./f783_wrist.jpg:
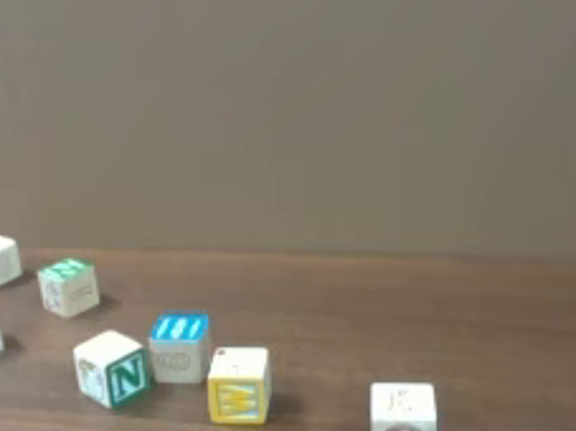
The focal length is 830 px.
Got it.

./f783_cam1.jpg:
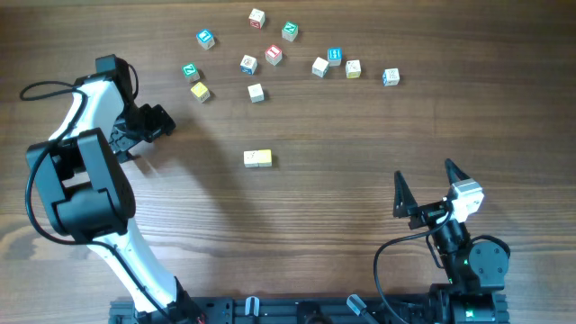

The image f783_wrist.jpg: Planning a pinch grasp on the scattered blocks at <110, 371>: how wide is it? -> about 4.3 centimetres
